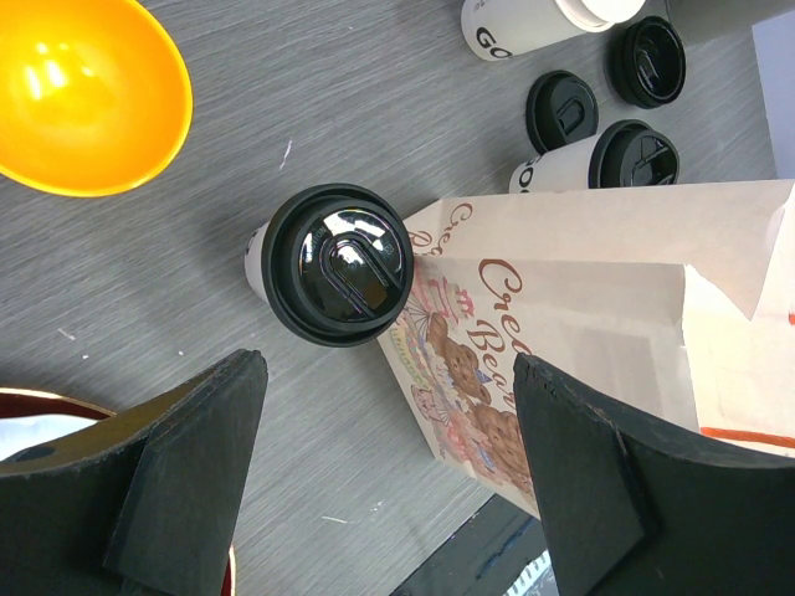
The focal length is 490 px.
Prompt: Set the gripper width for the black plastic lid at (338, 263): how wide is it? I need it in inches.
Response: Approx. 3.3 in.

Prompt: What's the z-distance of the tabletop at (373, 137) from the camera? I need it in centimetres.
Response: Approx. 38.9 cm.

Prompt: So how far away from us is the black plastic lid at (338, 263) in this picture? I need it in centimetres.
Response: Approx. 25.4 cm.

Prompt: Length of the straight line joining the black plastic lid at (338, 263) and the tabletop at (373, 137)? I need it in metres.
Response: Approx. 0.176 m.

